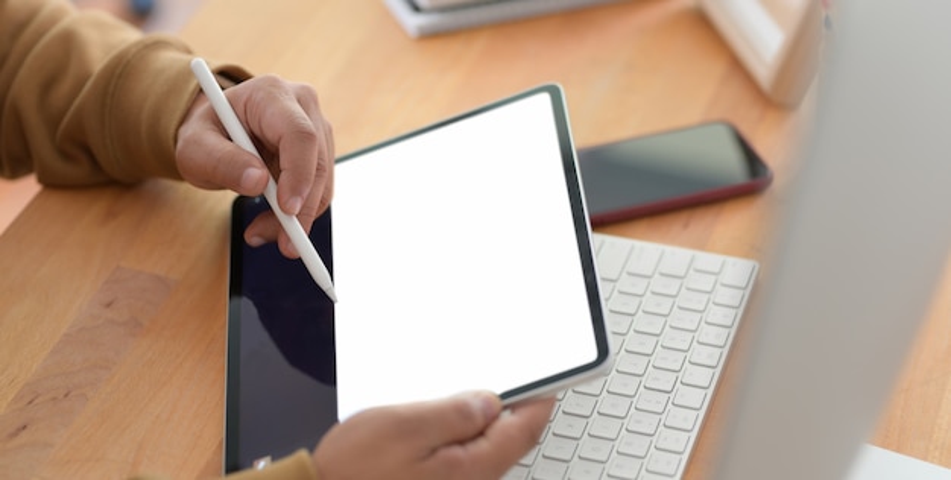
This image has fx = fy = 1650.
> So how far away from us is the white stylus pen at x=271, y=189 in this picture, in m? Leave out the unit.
1.013
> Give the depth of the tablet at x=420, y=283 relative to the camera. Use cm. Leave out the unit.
96.9
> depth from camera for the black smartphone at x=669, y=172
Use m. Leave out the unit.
1.093
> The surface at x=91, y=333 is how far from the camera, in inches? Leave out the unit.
40.9
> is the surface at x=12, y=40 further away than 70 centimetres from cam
yes
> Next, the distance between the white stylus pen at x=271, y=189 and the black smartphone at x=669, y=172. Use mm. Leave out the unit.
266
